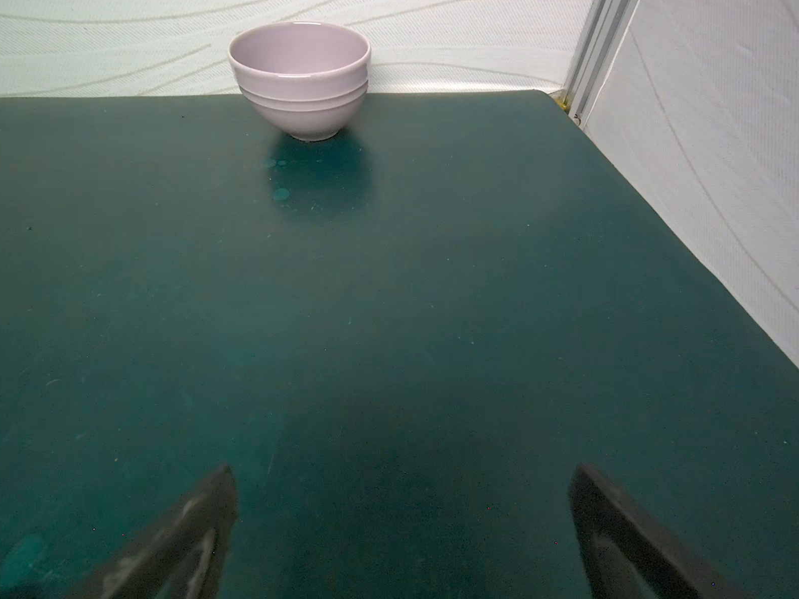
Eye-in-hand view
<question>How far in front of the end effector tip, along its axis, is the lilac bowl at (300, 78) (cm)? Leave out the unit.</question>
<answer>25.6</answer>
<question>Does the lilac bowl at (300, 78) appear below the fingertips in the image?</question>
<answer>no</answer>
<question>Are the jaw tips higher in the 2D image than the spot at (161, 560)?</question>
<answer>yes</answer>
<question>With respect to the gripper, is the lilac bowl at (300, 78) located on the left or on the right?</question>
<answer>left</answer>
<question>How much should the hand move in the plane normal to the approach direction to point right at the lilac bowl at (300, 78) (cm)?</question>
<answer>left 8.0, up 11.2</answer>
